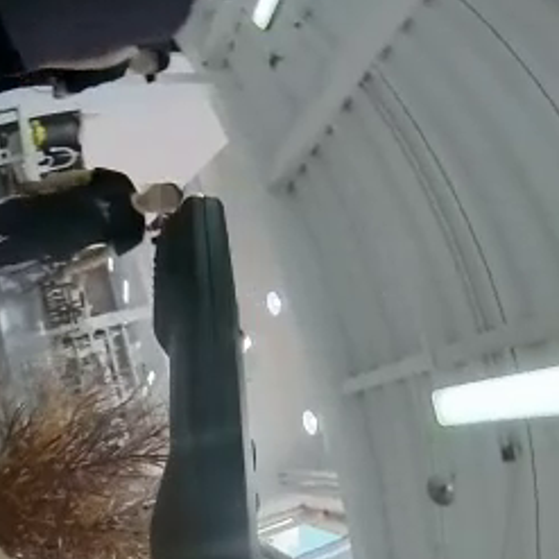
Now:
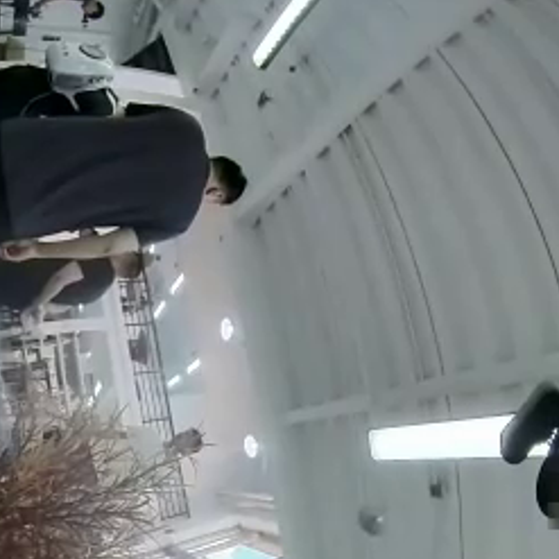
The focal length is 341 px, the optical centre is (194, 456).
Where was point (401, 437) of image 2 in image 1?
[468, 396]
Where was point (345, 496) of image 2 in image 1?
[411, 465]
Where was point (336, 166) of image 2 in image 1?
[362, 116]
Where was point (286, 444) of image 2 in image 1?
[346, 414]
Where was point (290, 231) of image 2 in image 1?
[327, 193]
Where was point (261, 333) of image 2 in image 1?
[308, 301]
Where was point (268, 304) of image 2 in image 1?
[312, 271]
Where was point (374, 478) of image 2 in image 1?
[441, 444]
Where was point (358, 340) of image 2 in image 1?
[411, 298]
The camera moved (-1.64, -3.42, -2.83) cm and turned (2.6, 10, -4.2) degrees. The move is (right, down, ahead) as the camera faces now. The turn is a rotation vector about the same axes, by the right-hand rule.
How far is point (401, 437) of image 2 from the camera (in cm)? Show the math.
Match in image 1: (468, 396)
Lens distortion: too large to triangulate
Estimated depth ≈ 159.6 cm
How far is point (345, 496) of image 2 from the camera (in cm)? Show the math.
Match in image 1: (411, 465)
Lens distortion: too large to triangulate
Estimated depth ≈ 248.1 cm
